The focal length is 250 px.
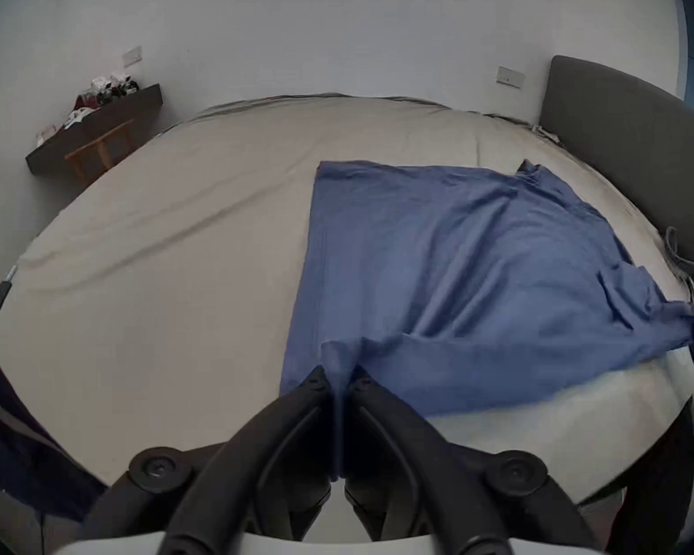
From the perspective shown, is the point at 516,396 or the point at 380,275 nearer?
the point at 516,396

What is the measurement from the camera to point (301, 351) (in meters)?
0.216

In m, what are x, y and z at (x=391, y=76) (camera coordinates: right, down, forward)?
(0.232, -1.003, 0.985)

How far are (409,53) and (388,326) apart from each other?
4.387 feet

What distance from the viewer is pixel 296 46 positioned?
867 mm

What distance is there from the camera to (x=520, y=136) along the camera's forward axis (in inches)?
31.84

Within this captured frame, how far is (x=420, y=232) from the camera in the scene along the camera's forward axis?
11.72 inches

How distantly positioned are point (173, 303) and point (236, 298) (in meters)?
0.080

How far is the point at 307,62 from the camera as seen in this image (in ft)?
3.080

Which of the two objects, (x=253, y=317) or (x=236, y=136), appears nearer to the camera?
(x=253, y=317)

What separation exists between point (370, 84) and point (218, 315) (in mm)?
1309

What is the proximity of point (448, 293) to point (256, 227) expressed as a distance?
26.1 centimetres

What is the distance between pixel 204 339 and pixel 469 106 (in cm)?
152.8

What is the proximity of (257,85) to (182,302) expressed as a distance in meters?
1.323

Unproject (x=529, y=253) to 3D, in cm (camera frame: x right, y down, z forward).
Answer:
(25.1, -2.9, 28.8)

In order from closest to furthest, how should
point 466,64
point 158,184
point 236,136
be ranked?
point 158,184
point 236,136
point 466,64

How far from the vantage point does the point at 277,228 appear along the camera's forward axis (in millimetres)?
332

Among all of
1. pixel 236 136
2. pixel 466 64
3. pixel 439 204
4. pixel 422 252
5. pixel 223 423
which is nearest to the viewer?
pixel 223 423

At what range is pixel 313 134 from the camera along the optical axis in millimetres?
611

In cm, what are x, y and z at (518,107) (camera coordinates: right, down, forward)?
(99.8, -94.7, 100.5)

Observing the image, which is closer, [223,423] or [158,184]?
[223,423]

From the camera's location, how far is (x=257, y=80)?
3.260 ft

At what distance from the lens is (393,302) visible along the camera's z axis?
241 millimetres
